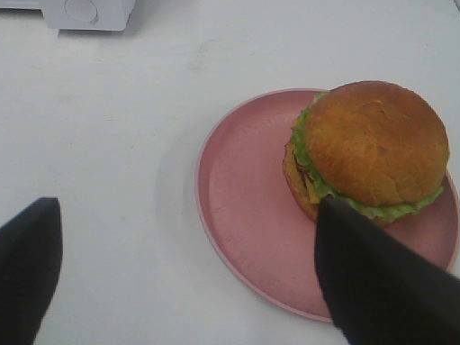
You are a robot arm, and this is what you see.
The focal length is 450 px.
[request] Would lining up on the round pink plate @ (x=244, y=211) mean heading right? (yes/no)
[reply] Yes.
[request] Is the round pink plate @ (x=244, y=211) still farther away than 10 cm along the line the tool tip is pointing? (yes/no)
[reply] Yes.
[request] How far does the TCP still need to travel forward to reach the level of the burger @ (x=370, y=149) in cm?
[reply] 18.1
